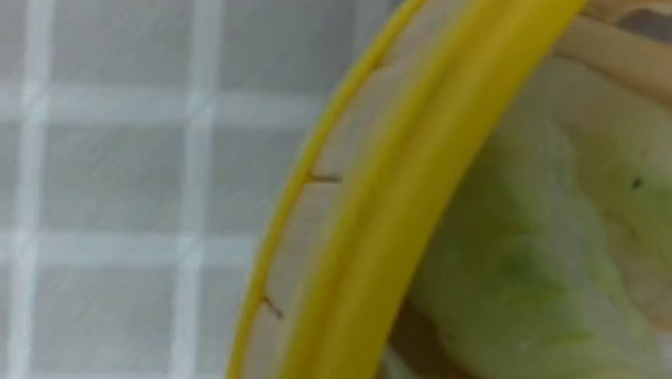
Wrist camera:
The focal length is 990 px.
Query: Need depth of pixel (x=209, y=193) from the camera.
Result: 0.283 meters.
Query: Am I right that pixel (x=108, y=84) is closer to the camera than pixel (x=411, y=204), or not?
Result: No.
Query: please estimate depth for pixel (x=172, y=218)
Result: 0.282 meters.
